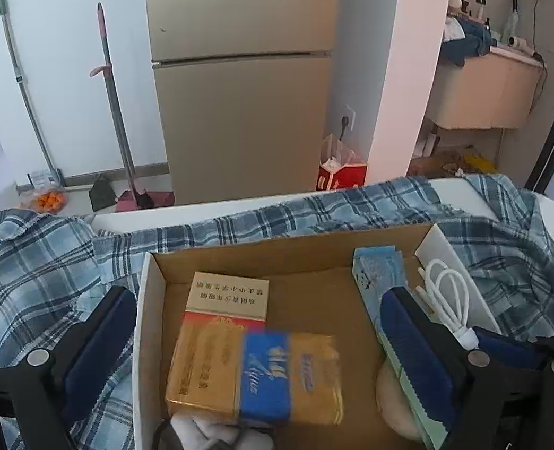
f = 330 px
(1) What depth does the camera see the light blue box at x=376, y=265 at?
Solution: Around 24.9 centimetres
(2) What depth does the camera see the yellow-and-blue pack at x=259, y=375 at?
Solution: Around 16.1 centimetres
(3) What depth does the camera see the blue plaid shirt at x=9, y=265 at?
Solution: Around 21.4 centimetres
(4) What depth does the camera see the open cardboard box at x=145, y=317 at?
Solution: Around 19.0 centimetres
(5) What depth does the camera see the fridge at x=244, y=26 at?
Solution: Around 74.3 centimetres
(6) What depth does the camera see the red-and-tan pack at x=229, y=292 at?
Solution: Around 22.5 centimetres
